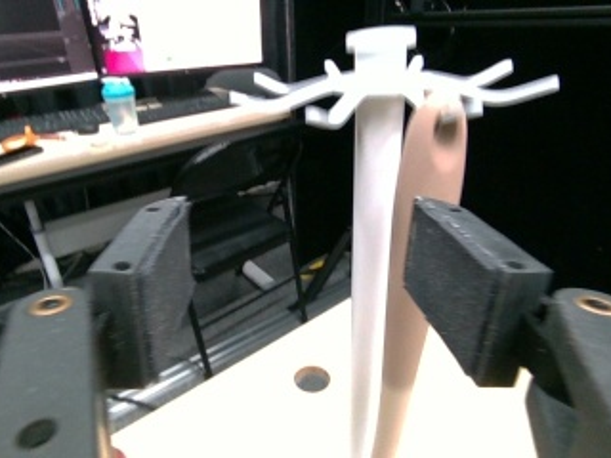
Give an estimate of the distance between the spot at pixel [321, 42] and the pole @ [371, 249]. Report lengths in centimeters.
125 centimetres.
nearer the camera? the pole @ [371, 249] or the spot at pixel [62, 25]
The pole @ [371, 249].
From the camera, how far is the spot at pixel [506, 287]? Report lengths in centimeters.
7 centimetres.
